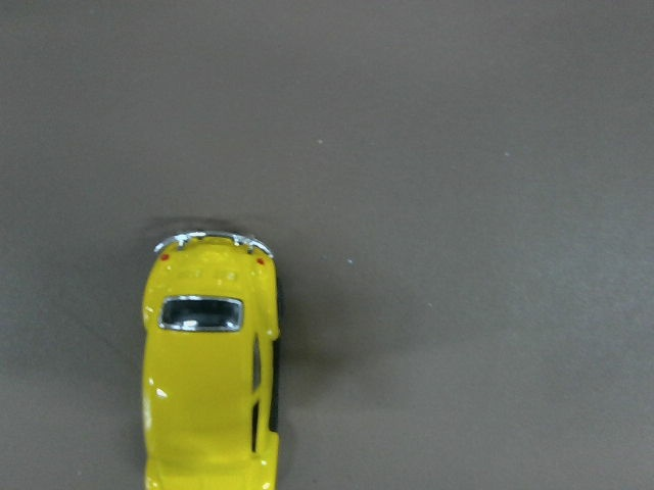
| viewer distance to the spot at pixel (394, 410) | 188 mm |
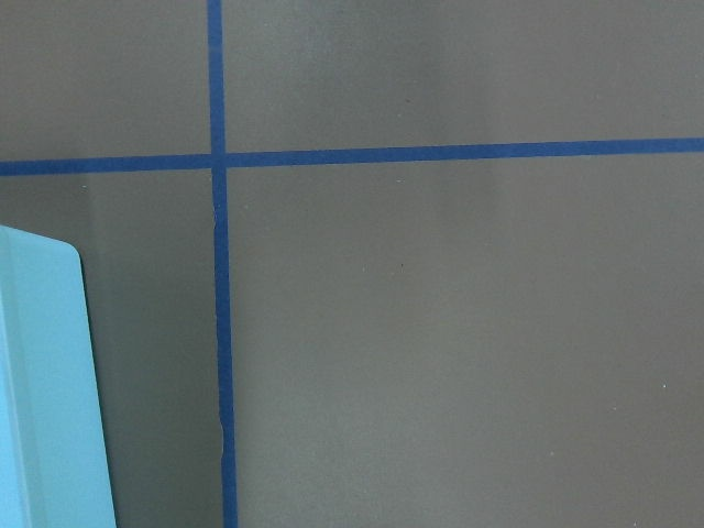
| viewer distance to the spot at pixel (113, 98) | 352 mm |
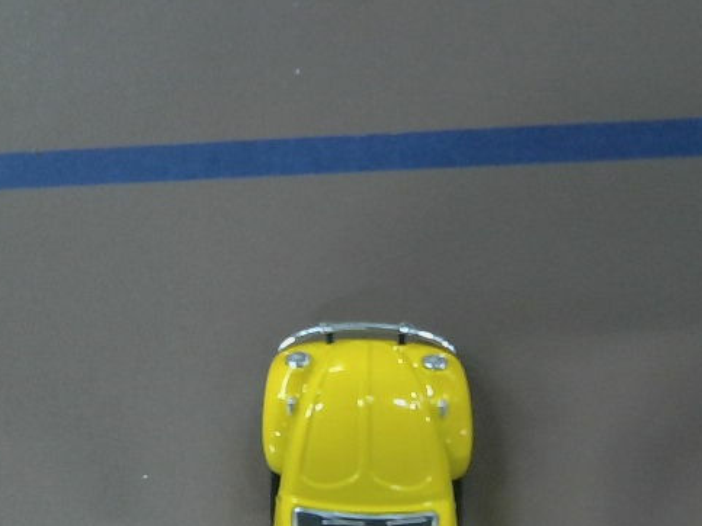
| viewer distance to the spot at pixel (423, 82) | 178 mm |
